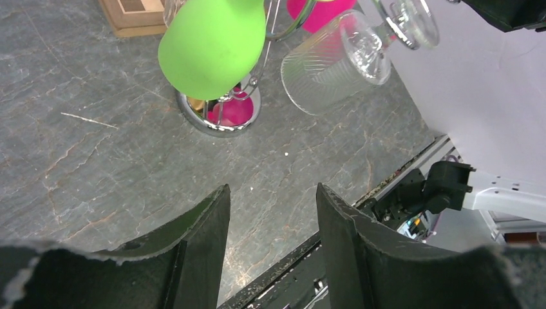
Query: Going by depth from the camera, is the spot at <67, 129> the nearer one relative to the spot at <132, 290>? Answer yes or no.
Result: No.
Query: Depth to the spot at <409, 196>, please. No need to be exact.
Result: Roughly 584 millimetres.
Query: Which of these two is further from the camera: the spot at <127, 55>, the spot at <102, 295>?
Result: The spot at <127, 55>.
Query: Which is nearer in depth, the spot at <313, 264> or the spot at <516, 67>?
Result: The spot at <313, 264>.
Query: What's the 3D distance the spot at <67, 129> to the spot at <409, 196>? No need to be exact.
Result: Roughly 609 millimetres.
